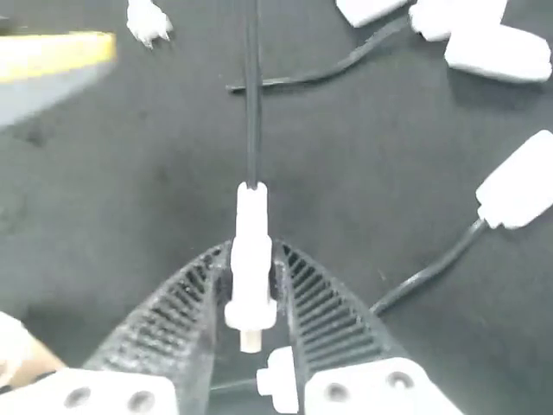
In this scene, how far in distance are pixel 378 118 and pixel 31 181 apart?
22.8cm

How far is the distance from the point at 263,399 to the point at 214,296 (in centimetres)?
13.6

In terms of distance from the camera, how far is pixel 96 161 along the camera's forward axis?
256 millimetres

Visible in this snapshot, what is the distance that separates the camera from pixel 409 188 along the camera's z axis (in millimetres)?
239

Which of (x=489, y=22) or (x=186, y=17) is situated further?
(x=186, y=17)

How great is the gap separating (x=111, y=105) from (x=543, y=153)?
0.264 meters

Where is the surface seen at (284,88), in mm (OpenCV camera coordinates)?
(9, -75, 261)

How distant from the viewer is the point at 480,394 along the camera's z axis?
0.209m

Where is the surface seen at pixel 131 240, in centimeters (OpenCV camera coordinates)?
(-8.6, 2.4, 24.2)

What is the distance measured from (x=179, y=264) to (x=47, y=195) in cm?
9.9

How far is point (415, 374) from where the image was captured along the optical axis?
0.077m

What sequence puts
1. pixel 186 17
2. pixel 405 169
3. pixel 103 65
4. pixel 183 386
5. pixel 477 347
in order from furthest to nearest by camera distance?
pixel 186 17
pixel 405 169
pixel 477 347
pixel 103 65
pixel 183 386

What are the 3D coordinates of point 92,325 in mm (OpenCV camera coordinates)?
(-104, 72, 230)

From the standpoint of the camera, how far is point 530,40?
23.3cm

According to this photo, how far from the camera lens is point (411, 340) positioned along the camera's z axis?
21.8 centimetres

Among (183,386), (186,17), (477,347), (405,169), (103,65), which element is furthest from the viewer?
(186,17)

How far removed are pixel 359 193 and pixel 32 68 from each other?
17.7cm

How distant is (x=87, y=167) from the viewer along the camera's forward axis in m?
0.256

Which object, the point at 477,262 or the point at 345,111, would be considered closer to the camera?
the point at 477,262

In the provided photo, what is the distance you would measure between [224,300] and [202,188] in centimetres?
13.9

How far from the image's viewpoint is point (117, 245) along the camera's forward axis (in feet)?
0.791

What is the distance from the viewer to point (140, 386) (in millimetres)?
74

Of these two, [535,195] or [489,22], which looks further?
[489,22]
